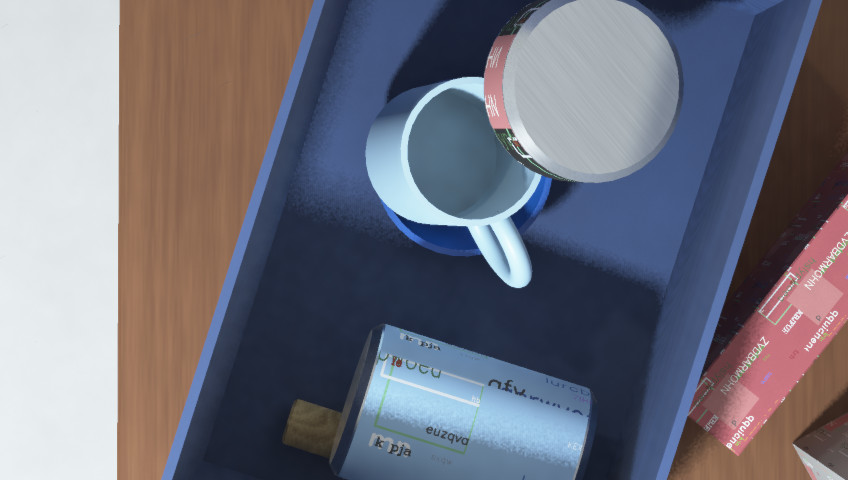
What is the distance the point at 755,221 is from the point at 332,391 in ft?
0.737

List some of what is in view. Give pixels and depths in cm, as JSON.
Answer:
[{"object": "can", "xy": [583, 88], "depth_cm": 94.5}]

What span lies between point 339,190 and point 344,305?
57 millimetres

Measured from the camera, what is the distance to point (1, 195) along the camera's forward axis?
1669 mm

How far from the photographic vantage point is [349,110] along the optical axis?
1.063 m

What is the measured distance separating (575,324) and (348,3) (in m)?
0.193

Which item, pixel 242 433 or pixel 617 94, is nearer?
pixel 617 94

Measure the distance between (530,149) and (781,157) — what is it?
18.0 cm

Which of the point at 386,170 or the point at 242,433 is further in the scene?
the point at 242,433

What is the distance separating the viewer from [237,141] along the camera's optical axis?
1066 millimetres

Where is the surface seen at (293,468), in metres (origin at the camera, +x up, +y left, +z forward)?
(-0.113, 0.064, 1.067)

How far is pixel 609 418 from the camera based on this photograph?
3.499 ft

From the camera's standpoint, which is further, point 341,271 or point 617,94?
point 341,271

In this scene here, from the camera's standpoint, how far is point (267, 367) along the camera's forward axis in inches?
41.96

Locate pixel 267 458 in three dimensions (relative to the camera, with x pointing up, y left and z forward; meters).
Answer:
(-0.108, 0.077, 1.067)

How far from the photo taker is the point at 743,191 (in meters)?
0.913

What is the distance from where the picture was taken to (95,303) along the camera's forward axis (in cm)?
167.1

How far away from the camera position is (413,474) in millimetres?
982
